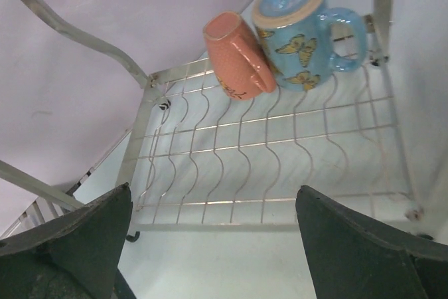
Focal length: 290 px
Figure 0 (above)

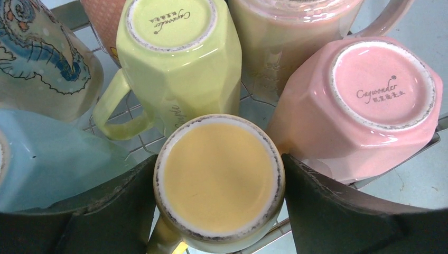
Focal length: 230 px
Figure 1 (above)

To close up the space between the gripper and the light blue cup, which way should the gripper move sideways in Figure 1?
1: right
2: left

2: left

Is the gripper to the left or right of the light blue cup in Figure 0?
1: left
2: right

1: left

